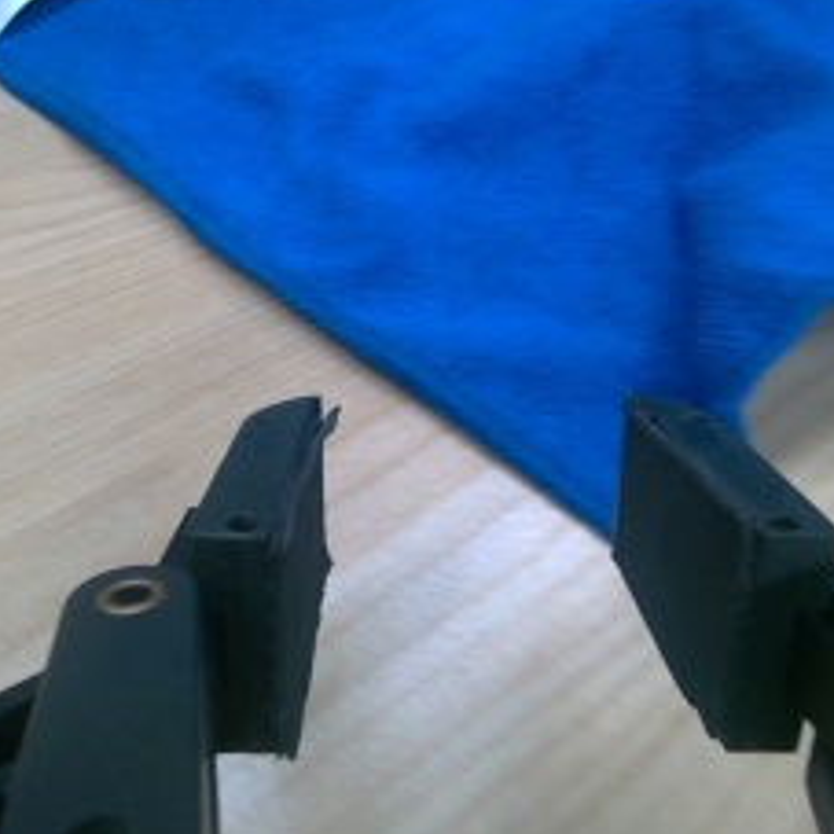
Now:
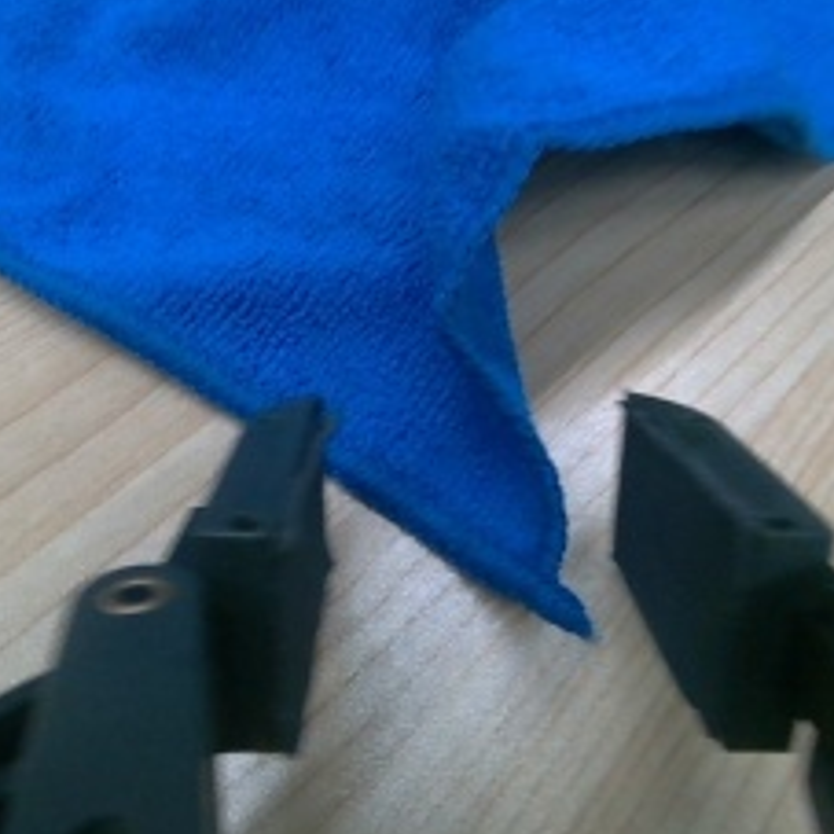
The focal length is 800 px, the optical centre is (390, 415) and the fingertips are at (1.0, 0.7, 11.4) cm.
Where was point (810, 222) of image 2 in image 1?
out of view
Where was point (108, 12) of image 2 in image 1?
[384, 101]
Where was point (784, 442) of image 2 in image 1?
out of view
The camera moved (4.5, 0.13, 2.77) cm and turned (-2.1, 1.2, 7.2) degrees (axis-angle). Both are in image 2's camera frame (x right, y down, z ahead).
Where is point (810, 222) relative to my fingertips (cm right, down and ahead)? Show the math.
In image 1: out of view, so can't triangulate
Depth by eye ≈ 14.5 cm
Right of the camera = (x - centre x) · depth / focal length = (810 - 390) · 14.5 / 800 = 7.6 cm
Down from the camera = (y - centre y) · depth / focal length = (222 - 415) · 14.5 / 800 = -3.5 cm
From the fingertips = (right, down, depth) - fingertips = (7.6, -3.5, 14.5) - (1.0, 0.7, 11.4) = (6.6, -4.2, 3.1) cm
Between the fingers? no
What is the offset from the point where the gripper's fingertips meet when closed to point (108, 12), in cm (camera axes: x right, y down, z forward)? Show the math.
In image 1: (384, 101)
Lens distortion: small
With the camera's turn undone = (384, 101) rotated by (2.1, -1.2, -7.2) degrees = (325, 71)
Shift in x = 325 - 108 = 217 px
Pixels from centre = 325 - 390 = -65 px
Depth = (focal length · move right - pixels from centre · move ahead) / shift = (800 · 4.5 - (-65) · 2.77) / 217 = (3600 - (-180.05)) / 217 = 3780.05 / 217 = 17.4 cm
Right of the camera = (x - centre x) · depth / focal length = (108 - 390) · 17.4 / 800 = -6.1 cm
Down from the camera = (y - centre y) · depth / focal length = (12 - 415) · 17.4 / 800 = -8.8 cm
From the fingertips = (right, down, depth) - fingertips = (-6.1, -8.8, 17.4) - (1.0, 0.7, 11.4) = (-7.1, -9.5, 6.0) cm
Between the fingers? no
